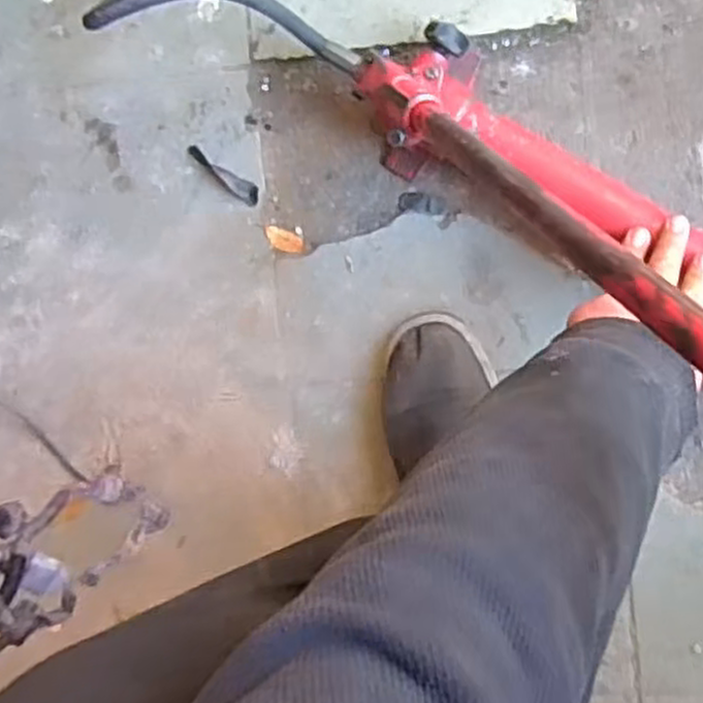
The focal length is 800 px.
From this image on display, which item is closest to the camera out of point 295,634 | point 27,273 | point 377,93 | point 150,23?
point 295,634

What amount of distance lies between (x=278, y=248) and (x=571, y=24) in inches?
13.35

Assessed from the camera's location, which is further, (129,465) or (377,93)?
(129,465)

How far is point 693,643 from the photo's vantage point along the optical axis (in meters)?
0.72

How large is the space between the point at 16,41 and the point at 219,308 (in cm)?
33.4

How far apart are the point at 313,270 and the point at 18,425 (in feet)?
1.15

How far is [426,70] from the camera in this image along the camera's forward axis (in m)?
0.64

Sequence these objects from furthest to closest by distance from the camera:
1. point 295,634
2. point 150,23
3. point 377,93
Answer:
point 150,23 > point 377,93 > point 295,634

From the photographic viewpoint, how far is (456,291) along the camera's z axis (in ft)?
2.38

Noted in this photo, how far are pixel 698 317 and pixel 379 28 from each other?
49.4 cm

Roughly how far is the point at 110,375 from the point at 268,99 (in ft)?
1.03

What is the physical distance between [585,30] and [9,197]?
58.6 cm

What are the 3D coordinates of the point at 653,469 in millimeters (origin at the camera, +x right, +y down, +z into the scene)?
(151, 58, 387)

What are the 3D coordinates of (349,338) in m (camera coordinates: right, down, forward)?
(0.002, -0.015, 0.764)

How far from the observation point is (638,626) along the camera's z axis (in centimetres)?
73.9

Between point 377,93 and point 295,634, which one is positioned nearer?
point 295,634

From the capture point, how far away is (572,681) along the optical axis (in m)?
0.28

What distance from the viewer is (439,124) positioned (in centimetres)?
50.2

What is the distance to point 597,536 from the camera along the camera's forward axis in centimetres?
32.3

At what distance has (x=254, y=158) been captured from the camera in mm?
765

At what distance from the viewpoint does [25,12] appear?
31.80 inches

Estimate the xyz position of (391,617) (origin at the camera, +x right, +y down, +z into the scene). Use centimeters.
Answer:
(1.4, 7.9, 25.3)
